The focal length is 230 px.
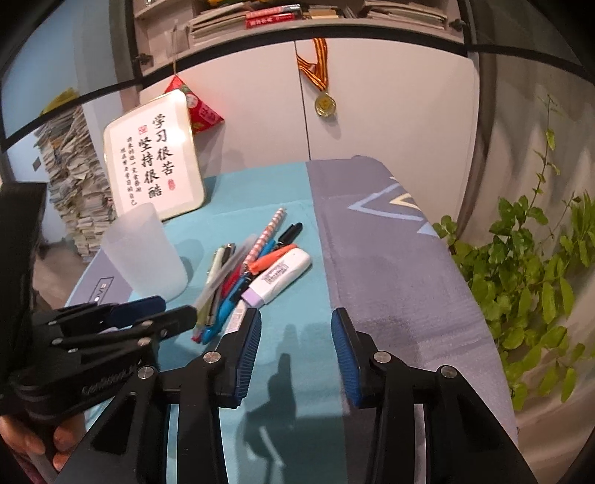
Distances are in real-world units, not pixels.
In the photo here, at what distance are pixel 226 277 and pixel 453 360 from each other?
22.8cm

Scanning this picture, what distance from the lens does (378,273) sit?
0.223 metres

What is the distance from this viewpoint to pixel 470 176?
578 millimetres

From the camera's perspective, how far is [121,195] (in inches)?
13.13

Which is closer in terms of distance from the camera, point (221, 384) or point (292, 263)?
point (221, 384)

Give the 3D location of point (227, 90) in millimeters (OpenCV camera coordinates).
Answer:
(-189, -450, 493)

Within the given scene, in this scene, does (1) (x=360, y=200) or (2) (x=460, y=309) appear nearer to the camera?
(2) (x=460, y=309)

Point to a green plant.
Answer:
(527, 279)

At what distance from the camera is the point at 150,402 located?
49mm

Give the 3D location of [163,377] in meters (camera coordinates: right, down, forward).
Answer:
(-0.047, 0.044, 0.064)

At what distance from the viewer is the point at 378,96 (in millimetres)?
474

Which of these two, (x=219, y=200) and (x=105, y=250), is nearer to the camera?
(x=105, y=250)

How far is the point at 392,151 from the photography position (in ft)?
1.887

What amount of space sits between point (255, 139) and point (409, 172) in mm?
474

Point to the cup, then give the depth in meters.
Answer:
[143, 253], 0.184 meters

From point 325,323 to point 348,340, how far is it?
10.7 cm

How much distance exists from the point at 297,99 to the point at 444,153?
46.5 cm

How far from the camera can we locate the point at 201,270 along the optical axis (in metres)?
0.261

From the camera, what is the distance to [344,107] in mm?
510
